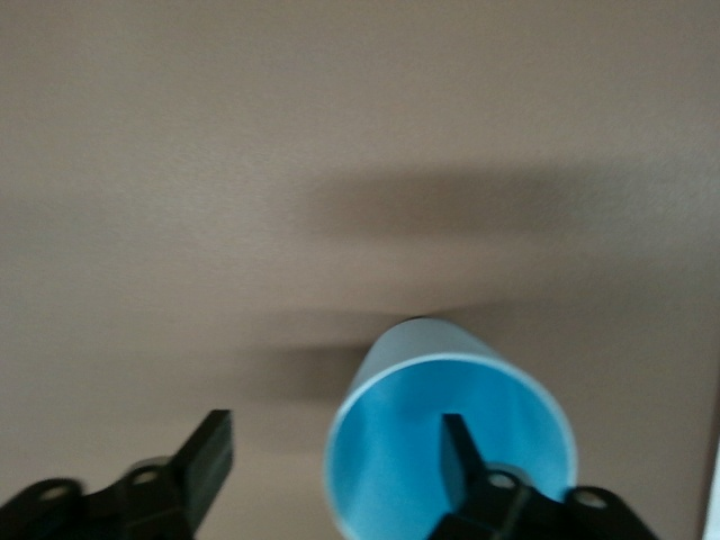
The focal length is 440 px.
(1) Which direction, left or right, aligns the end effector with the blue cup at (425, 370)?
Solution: right
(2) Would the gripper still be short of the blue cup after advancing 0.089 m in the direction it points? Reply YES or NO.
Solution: NO
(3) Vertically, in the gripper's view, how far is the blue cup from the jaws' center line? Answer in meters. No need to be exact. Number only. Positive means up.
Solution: 0.01
